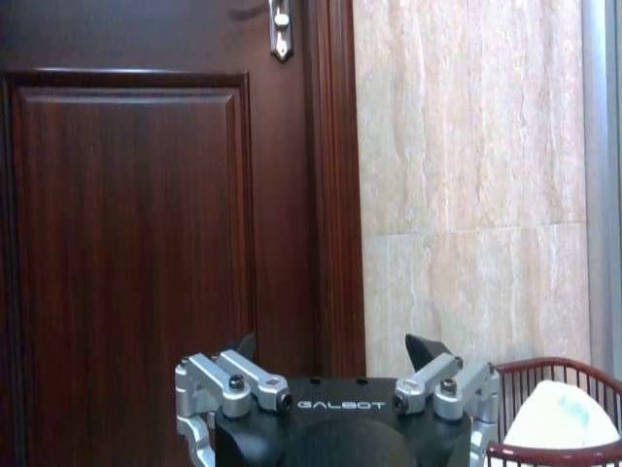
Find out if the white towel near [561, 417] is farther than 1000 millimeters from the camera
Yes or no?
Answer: No.
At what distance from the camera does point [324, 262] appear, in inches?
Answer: 22.2
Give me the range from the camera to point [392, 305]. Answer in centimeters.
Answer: 57.4
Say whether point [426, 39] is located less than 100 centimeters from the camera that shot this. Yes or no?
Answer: Yes.
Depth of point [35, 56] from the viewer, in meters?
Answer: 0.566
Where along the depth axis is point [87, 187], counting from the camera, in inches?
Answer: 22.9
